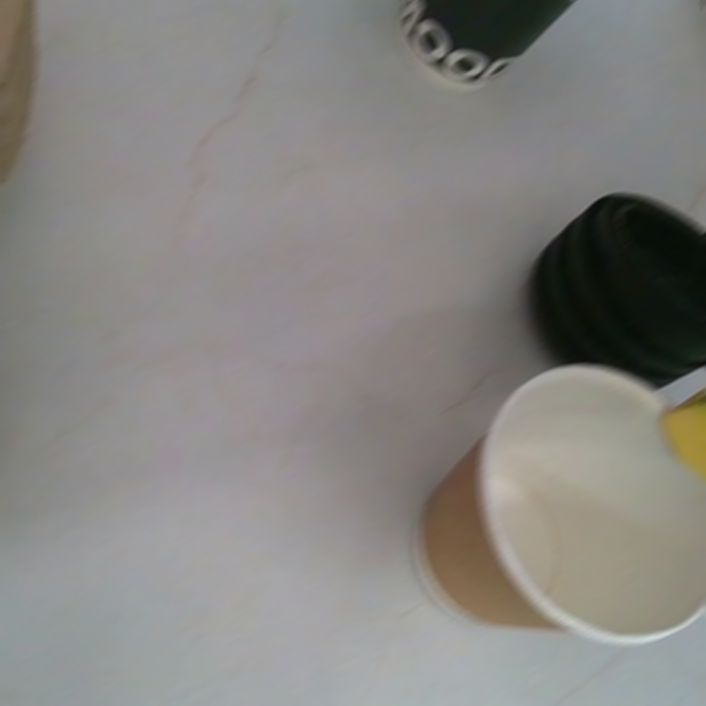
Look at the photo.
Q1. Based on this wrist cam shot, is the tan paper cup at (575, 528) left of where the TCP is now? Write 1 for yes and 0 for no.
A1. 0

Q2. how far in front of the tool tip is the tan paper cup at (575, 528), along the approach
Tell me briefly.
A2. 17.1 cm.

